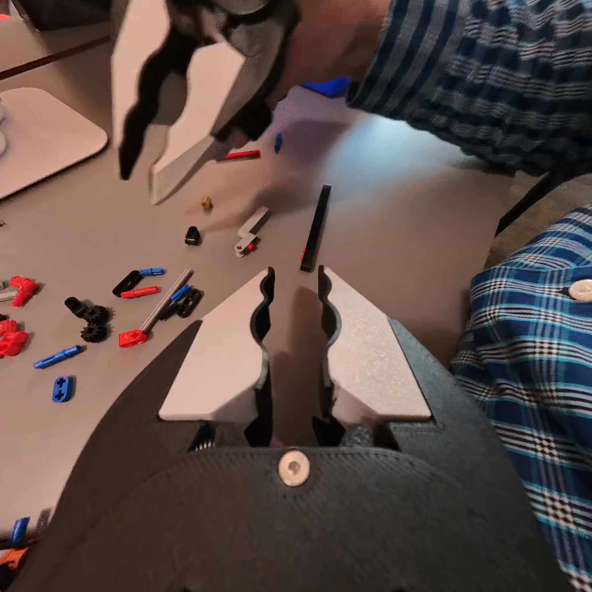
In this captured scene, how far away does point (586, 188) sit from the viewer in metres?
1.47

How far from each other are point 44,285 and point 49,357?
0.06 m

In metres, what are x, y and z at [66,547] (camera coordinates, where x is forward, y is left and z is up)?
(0.043, 0.039, -0.043)

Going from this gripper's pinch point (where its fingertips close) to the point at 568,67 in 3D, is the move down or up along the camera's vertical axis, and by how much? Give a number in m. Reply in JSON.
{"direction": "up", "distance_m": 0.160}

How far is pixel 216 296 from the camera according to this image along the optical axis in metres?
0.19

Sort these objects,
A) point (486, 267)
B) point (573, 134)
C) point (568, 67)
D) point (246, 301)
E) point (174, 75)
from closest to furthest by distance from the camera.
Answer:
point (246, 301) < point (174, 75) < point (568, 67) < point (573, 134) < point (486, 267)

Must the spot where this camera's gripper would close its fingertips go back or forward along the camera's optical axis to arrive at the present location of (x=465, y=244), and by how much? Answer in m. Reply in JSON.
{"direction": "forward", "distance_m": 0.075}

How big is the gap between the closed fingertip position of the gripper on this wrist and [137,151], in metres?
0.13

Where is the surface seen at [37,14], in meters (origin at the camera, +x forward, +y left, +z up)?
(0.358, 0.373, 0.405)

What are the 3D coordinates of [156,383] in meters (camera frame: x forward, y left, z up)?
(0.070, 0.040, -0.025)

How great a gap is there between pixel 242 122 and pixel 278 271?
101mm

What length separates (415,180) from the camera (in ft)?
0.87

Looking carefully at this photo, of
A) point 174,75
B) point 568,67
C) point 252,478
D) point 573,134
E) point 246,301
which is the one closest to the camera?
point 252,478

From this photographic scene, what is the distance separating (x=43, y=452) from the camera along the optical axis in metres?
0.14

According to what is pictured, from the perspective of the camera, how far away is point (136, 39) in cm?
13.4

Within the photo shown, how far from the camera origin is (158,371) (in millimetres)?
74

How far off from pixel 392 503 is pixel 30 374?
8.38 inches

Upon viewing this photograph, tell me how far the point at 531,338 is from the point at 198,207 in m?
0.25

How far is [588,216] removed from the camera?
162mm

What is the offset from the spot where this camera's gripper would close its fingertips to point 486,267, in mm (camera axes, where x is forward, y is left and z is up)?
(982, -869, 116)

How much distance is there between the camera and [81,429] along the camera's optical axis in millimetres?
142

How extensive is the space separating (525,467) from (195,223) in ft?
0.84

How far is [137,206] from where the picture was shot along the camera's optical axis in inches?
8.80

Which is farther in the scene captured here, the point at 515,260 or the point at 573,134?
the point at 573,134

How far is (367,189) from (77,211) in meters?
0.27

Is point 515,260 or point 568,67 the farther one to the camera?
point 568,67

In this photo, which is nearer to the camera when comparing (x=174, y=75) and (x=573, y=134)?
(x=174, y=75)
